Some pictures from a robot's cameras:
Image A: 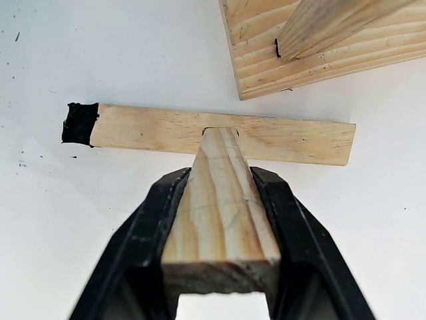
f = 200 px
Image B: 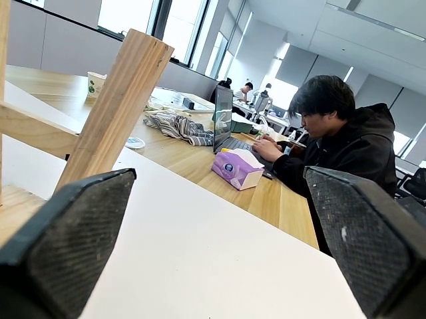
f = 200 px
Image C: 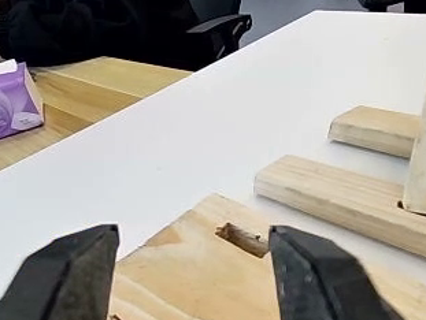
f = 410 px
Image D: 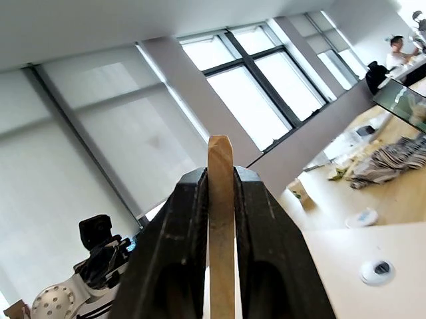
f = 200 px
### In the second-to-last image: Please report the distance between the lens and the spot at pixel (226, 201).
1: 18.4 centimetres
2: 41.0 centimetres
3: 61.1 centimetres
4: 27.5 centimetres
4

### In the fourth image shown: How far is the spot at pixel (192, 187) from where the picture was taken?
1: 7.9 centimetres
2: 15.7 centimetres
1

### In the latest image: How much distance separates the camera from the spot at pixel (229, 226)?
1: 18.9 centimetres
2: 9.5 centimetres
2

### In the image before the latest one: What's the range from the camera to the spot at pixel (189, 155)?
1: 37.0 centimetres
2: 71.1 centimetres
1

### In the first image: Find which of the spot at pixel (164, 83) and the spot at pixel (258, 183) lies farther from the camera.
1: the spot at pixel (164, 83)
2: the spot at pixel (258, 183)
1

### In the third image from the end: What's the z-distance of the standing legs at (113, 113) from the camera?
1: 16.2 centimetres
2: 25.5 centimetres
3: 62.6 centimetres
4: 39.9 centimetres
1

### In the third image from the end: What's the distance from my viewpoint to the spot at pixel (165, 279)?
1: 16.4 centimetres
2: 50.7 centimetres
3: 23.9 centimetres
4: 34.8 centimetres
3

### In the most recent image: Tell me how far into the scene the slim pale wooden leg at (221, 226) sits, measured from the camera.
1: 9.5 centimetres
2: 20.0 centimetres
1

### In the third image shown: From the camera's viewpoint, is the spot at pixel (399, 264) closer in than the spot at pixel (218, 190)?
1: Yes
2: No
1

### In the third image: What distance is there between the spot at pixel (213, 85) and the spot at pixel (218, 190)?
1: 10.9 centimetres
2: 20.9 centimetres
2

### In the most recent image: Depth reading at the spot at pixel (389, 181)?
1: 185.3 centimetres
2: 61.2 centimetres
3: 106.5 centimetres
2

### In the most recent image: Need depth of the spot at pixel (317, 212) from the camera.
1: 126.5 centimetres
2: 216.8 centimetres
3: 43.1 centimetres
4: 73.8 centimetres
4

